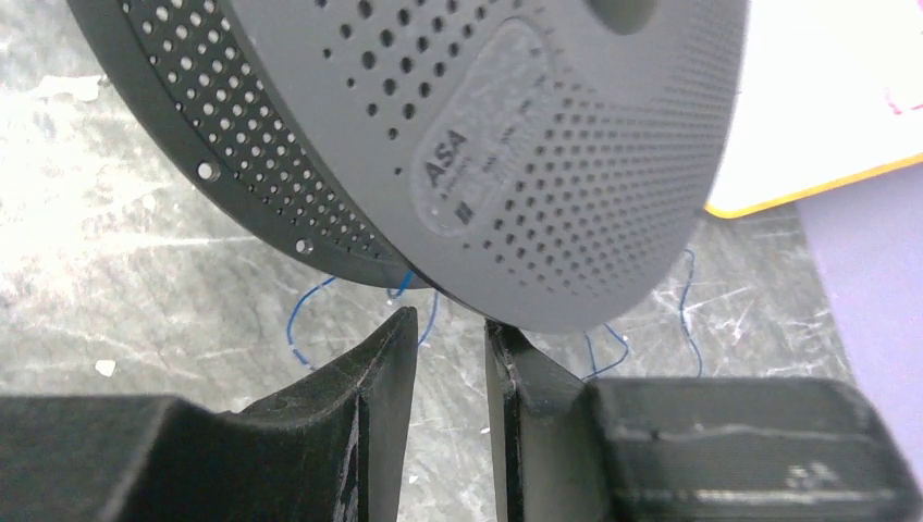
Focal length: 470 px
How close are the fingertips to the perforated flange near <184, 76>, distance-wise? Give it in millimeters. Straight-line range from the fingertips to the perforated flange near <184, 76>: 94 millimeters.
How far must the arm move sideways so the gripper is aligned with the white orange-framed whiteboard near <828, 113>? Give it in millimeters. The arm's lateral step to align the jaws with the white orange-framed whiteboard near <828, 113> is 294 millimeters to the right.
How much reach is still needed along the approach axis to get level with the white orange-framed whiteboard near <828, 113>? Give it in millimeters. Along where the gripper points, the separation between its tips and the white orange-framed whiteboard near <828, 113> is 252 millimeters.
